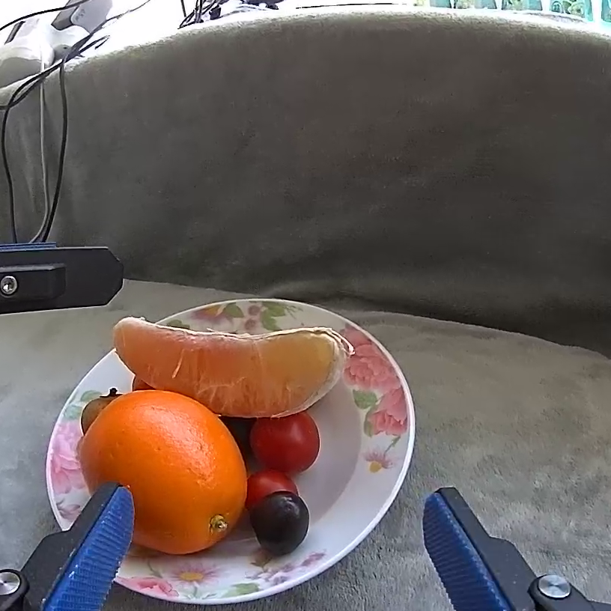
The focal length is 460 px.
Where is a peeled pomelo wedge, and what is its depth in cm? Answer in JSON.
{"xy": [244, 375], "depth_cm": 19.4}
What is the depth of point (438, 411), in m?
0.234
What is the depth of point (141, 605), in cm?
17.7
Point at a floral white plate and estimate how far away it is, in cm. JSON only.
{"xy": [365, 419], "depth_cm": 21.5}
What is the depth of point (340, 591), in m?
0.173
